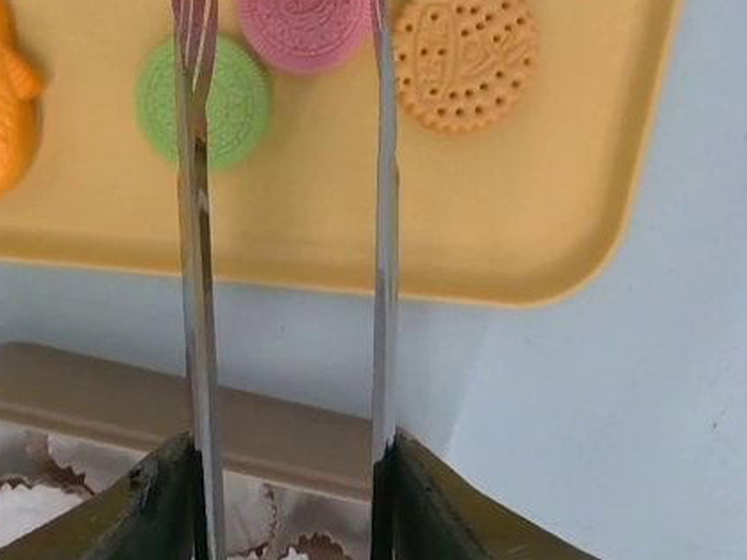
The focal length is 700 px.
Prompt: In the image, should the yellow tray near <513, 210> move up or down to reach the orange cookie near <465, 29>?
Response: up

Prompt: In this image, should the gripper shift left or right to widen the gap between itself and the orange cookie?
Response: left

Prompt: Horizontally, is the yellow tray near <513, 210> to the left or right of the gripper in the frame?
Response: right

